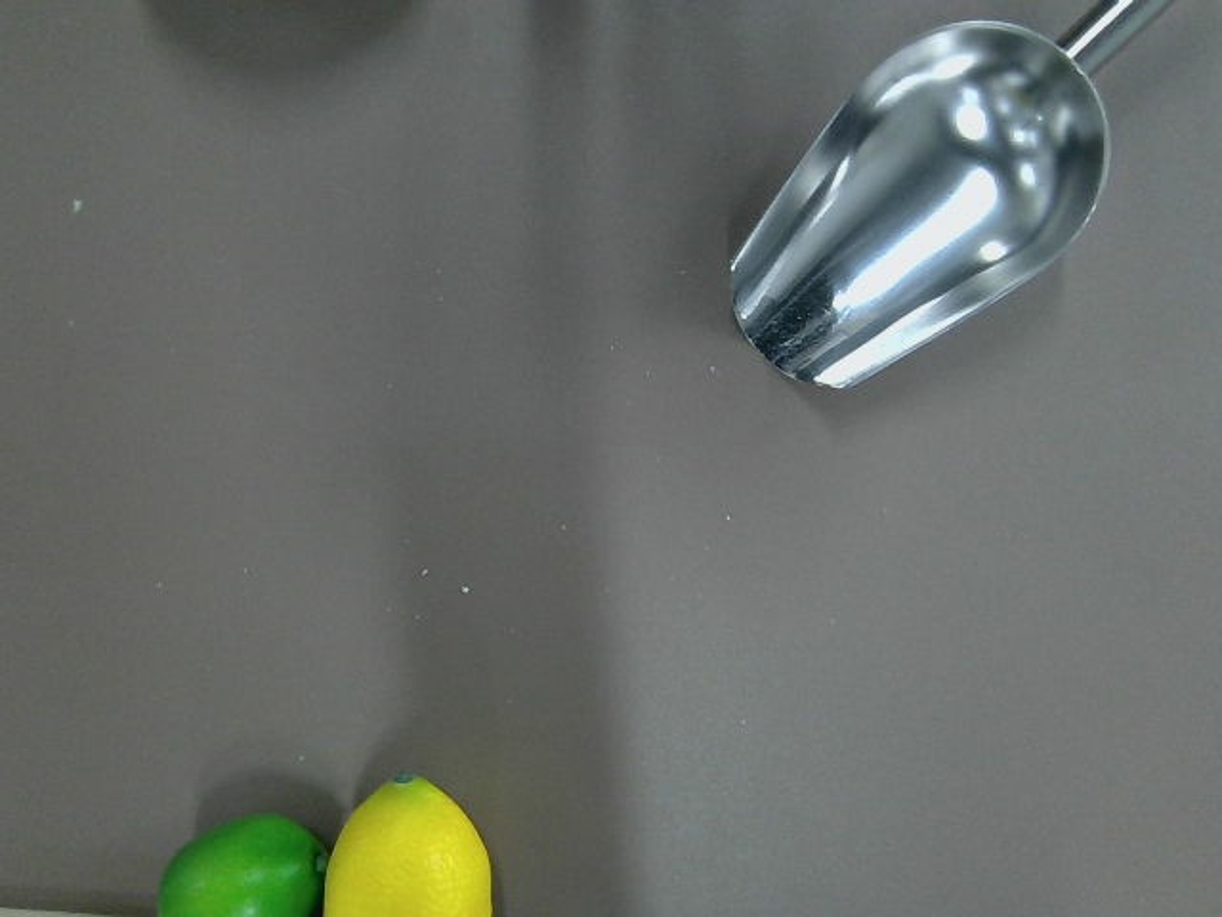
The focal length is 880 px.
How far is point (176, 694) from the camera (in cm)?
39.8
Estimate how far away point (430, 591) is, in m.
0.39
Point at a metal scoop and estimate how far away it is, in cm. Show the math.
Position in the image: (919, 201)
Edges: (866, 78), (1051, 263)
Span in the image = √((1051 − 866)² + (263 − 78)²) = 262 px
Real span ≈ 9.8 cm
Depth = focal length × real span / span in the image = 880 × 9.8 / 262 = 32.9 cm
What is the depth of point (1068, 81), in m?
0.32
